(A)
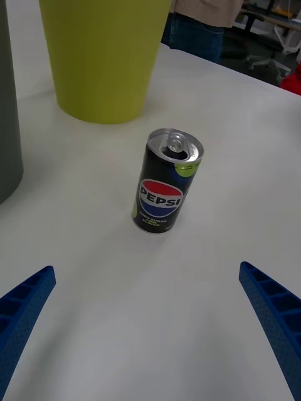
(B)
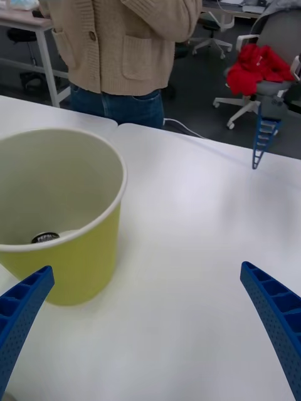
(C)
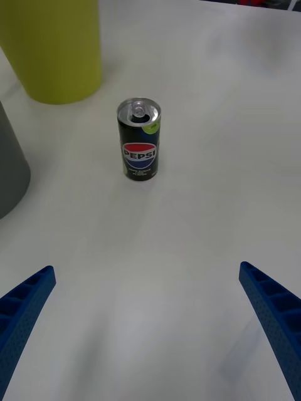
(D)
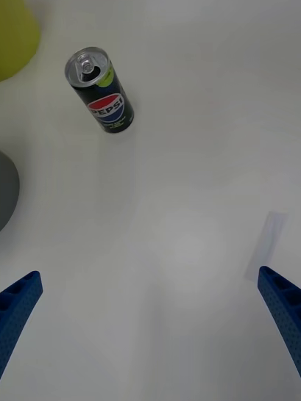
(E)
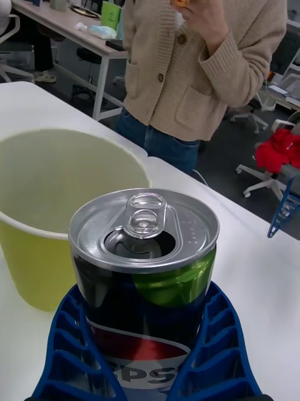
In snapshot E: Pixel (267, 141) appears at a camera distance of 2.207 m.
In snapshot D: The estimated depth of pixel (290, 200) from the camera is 0.327 m.
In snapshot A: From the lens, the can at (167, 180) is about 0.219 m away.
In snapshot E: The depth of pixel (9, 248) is 0.278 m.
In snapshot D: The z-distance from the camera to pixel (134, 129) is 0.396 m.
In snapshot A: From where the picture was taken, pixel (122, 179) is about 0.329 m away.
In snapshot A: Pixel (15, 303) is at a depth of 0.118 m.
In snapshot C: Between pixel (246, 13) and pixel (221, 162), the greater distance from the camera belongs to pixel (246, 13).
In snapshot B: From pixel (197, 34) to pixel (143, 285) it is 4.178 m.
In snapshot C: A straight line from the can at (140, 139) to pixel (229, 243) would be 0.170 m long.
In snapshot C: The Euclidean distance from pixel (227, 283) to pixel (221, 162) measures 0.186 m.
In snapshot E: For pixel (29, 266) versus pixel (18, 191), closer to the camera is pixel (29, 266).
